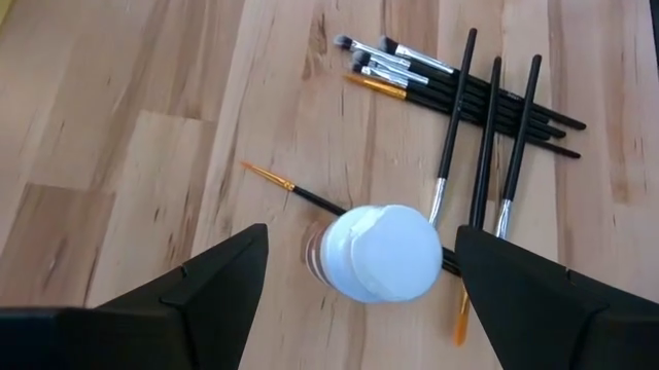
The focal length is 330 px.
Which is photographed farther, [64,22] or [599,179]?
[599,179]

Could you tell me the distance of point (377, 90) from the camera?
213 mm

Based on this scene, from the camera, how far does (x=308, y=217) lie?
190mm

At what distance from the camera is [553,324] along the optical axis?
0.065 metres

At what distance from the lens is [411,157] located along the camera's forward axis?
20.8 cm

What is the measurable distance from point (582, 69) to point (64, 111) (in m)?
0.343

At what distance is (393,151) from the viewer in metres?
0.207

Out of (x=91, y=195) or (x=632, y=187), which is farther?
(x=632, y=187)

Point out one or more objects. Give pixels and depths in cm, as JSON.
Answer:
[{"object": "white cap", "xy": [383, 252], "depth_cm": 9.2}]

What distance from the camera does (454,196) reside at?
0.207 metres

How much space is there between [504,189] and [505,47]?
0.106 meters

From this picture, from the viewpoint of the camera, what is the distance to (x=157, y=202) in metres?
0.179

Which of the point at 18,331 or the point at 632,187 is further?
the point at 632,187

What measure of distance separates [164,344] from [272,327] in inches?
5.18

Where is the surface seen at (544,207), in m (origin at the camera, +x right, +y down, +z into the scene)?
(0.139, 0.013, 0.216)

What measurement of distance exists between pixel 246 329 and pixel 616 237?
25.0 centimetres

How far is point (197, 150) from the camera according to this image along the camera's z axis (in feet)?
0.617

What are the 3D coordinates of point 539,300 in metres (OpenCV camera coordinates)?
(0.043, 0.023, 0.068)
